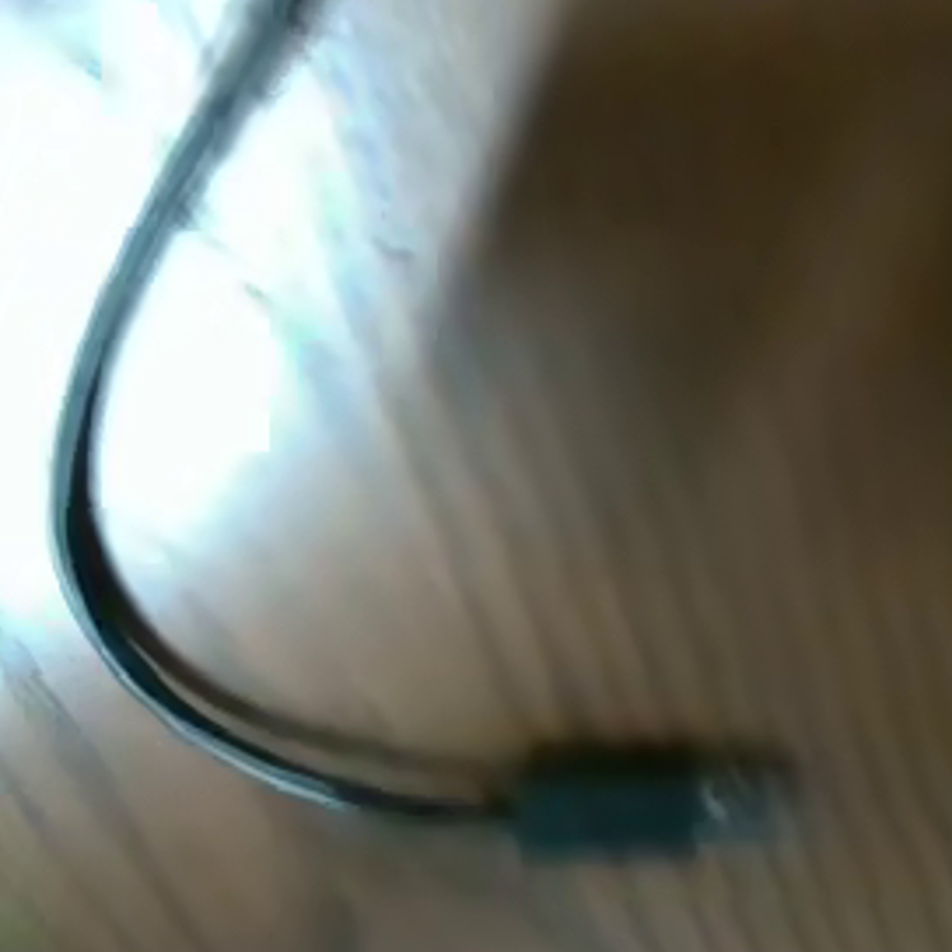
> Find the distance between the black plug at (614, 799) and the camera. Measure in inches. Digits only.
6.9
